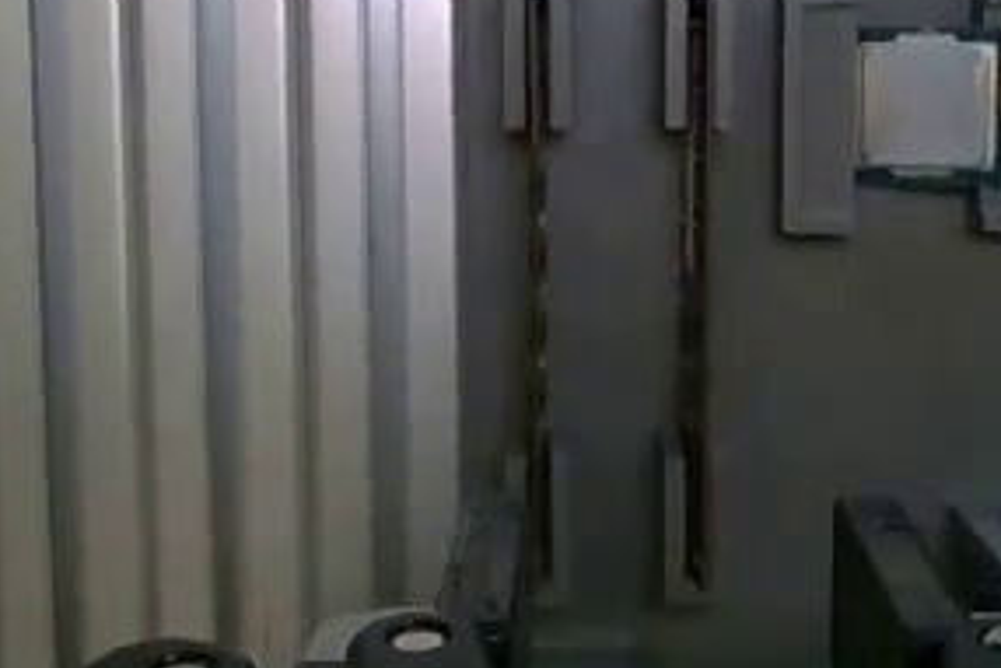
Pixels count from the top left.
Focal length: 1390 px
Q: Looking from the camera, should the label 'the small square chip @ (932, 103) is on the right of the ram @ (694, 302)' be rejected?
A: No.
Q: If the small square chip @ (932, 103) should be pushed toward the ram @ (694, 302), do the fingers go on its right or left side in the camera image?
A: Right.
Q: Hooking the gray holder @ (932, 424) and towing it rightward across the picture would take it which way, toward the centre or away from the centre?
A: Away from the centre.
